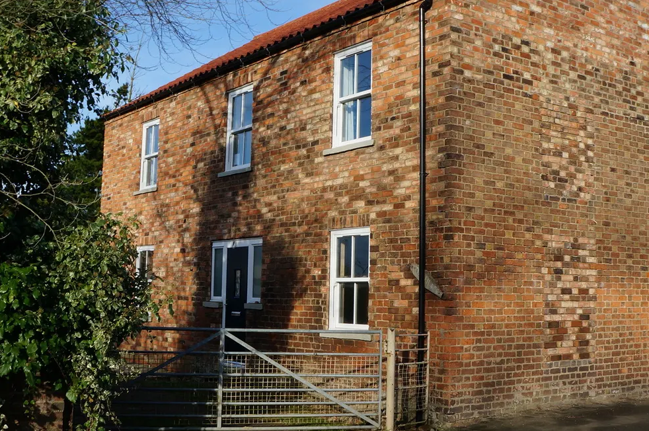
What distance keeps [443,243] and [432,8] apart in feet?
10.9

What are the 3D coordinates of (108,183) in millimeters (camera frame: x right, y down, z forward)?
(-5448, -820, 20895)

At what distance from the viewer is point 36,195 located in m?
8.26

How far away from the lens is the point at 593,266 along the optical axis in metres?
12.3

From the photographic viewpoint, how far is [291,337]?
1322 centimetres

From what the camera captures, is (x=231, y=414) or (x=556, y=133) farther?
(x=556, y=133)

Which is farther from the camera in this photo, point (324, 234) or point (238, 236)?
point (238, 236)

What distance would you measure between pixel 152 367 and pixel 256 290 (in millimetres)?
4576

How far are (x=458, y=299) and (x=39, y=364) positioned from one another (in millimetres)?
5240

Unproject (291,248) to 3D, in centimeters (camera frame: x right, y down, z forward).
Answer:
(-53, 54, 1341)

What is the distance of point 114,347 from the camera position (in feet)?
26.7

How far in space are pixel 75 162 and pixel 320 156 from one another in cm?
472

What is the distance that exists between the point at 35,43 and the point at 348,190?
210 inches

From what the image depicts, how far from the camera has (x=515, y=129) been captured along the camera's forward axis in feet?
37.5

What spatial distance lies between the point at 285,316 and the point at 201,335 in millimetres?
2801

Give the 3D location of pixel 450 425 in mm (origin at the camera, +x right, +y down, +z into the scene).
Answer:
(1627, 2707, 10314)

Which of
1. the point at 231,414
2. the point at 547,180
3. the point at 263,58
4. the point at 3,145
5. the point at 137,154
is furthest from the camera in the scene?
the point at 137,154

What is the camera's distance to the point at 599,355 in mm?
12197

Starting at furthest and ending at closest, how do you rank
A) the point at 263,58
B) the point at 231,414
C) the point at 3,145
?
1. the point at 263,58
2. the point at 231,414
3. the point at 3,145

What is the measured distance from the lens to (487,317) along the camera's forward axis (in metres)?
10.8

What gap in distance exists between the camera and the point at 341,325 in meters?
12.3

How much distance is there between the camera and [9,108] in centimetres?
815

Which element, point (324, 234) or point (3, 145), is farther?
point (324, 234)
